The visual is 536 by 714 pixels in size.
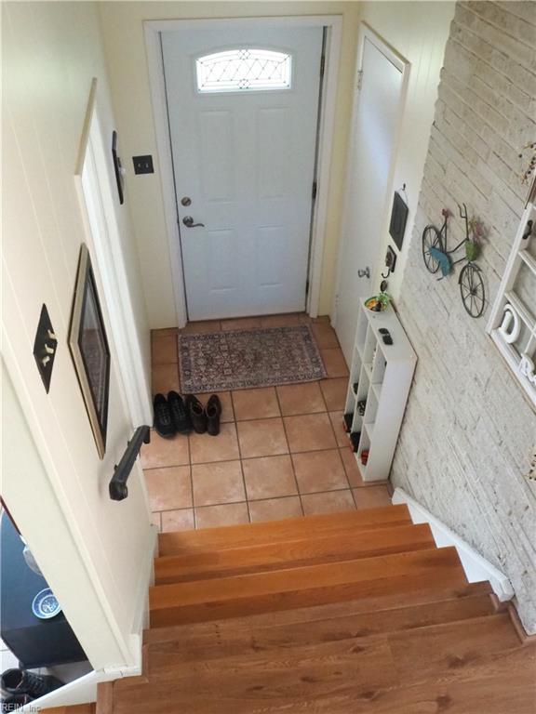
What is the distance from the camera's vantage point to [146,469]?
345 centimetres

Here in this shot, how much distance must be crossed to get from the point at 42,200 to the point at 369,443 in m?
2.45

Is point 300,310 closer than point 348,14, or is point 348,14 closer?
point 348,14

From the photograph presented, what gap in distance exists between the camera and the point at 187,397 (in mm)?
3766

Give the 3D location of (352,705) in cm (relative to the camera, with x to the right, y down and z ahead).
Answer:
(27, 110, 182)

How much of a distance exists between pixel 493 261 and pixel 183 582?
178cm

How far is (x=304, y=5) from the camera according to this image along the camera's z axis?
3.21 meters

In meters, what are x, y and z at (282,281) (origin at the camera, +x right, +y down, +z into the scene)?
(0.11, -0.58, 4.43)

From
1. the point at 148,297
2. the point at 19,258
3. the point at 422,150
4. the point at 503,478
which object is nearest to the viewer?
the point at 19,258

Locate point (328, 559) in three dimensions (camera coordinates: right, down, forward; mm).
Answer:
(276, 916, 2605)

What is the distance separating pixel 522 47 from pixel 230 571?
7.42 ft

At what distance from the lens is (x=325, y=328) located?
449cm

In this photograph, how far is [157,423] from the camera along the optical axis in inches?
144

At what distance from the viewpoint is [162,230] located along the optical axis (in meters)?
3.93

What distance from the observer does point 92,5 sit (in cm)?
282

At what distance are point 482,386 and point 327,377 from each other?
1.95 meters

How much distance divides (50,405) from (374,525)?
2073 millimetres

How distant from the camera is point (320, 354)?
424 centimetres

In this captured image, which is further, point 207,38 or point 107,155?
point 207,38

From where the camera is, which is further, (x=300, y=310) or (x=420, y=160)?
(x=300, y=310)

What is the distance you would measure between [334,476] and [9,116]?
2.76m

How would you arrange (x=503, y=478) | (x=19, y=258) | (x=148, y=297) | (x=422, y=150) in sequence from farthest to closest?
(x=148, y=297)
(x=422, y=150)
(x=503, y=478)
(x=19, y=258)

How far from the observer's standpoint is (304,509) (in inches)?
129
